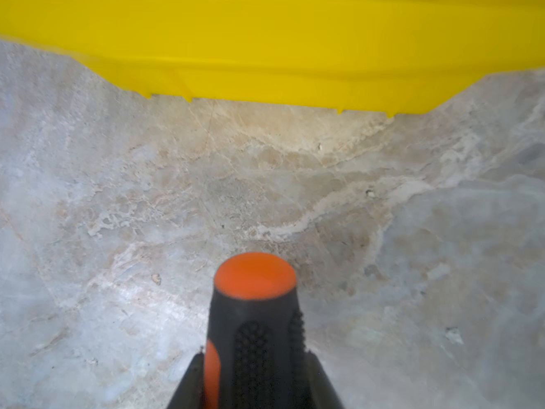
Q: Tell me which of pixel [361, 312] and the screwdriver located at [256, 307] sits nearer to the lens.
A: screwdriver located at [256, 307]
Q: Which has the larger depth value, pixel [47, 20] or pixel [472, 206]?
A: pixel [472, 206]
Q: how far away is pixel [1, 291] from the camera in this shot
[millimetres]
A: 158
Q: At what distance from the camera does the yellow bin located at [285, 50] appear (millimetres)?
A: 73
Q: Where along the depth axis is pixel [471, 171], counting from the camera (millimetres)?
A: 139
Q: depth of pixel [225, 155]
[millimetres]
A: 148
